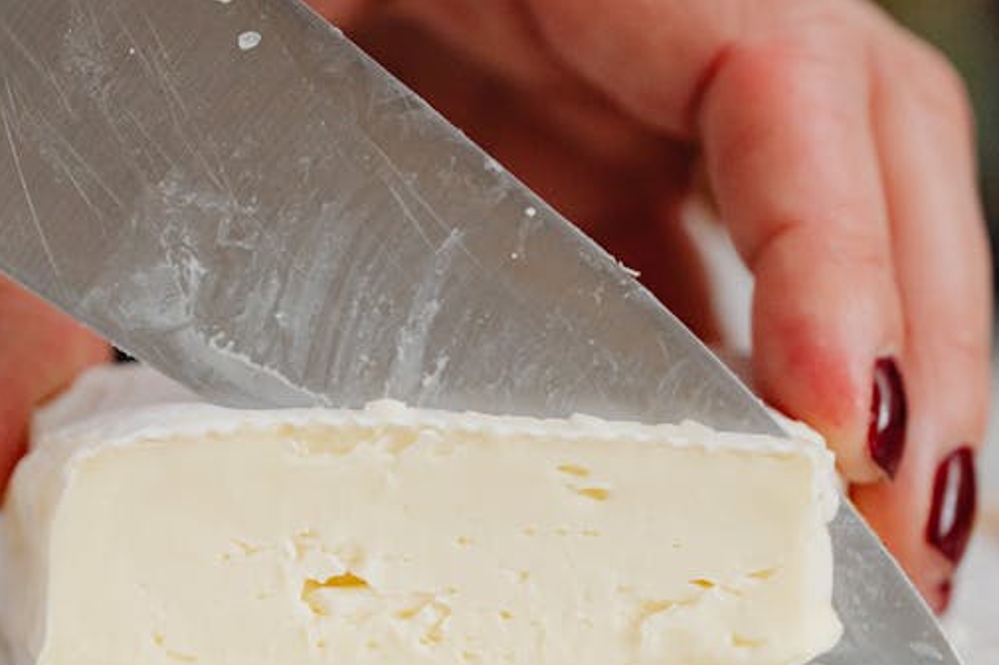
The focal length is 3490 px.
**Estimate the camera's range to pixel (374, 392).
[a] 34.6 cm
[b] 24.6 cm**
a

**depth from camera for the white cheese block
[a] 34.3 cm
[b] 67.3 cm**
a

**Let me know the depth of pixel (173, 311).
[a] 34.8 cm
[b] 53.7 cm
[c] 22.6 cm**
a

**For this image, determine the depth of pixel (119, 561).
[a] 34.0 cm
[b] 23.6 cm**
a

**Estimate how far from the lens pixel (208, 644) is.
[a] 15.7 cm
[b] 23.2 cm
[c] 34.2 cm**
c

